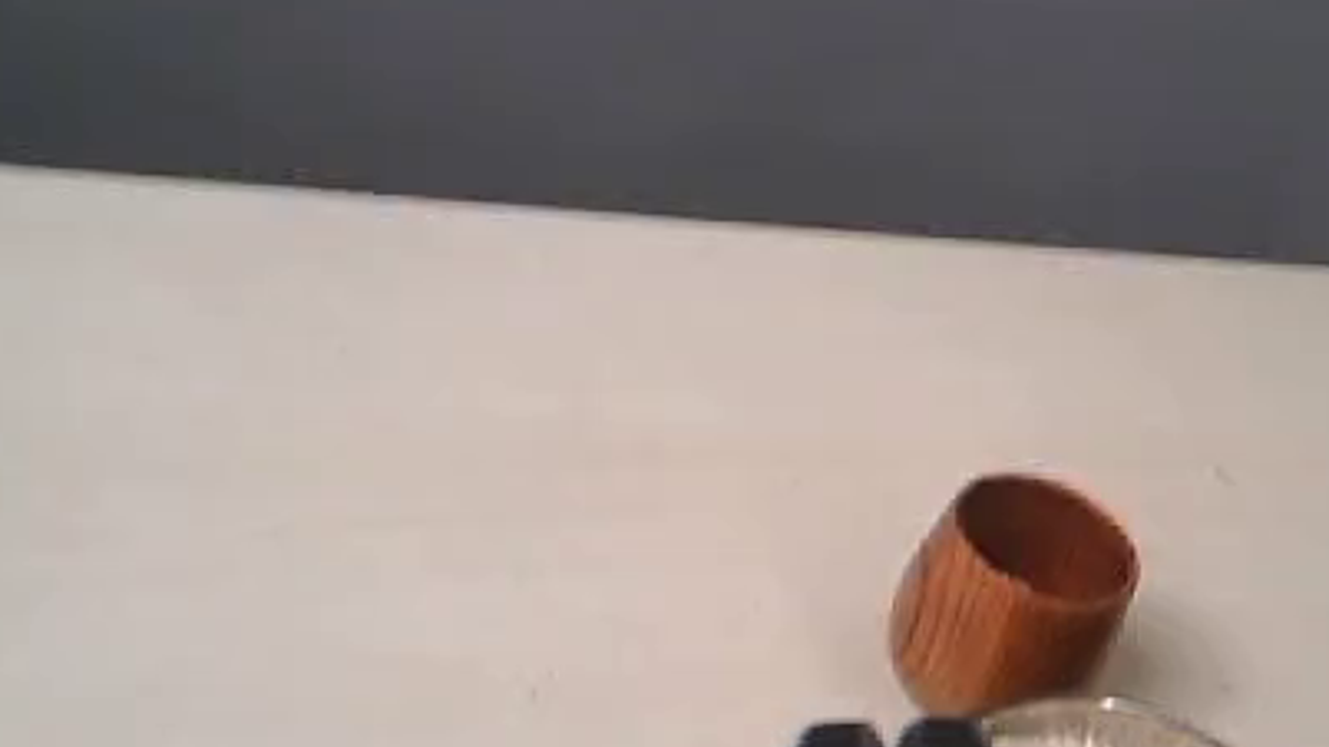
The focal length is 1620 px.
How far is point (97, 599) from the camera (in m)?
0.51
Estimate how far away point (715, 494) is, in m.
0.64
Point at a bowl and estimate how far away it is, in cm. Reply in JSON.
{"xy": [1115, 725], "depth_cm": 51.8}
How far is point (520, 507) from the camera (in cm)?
59.8
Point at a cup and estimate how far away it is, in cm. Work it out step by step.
Pixel: (1013, 599)
Edges: (912, 556), (1102, 650)
Size in pixels = sqrt((1102 - 912)^2 + (650 - 556)^2) = 212 px
Actual size ≈ 7.1 cm
Depth = focal length * actual size / size in pixels = 1620 * 7.1 / 212 = 54.3 cm
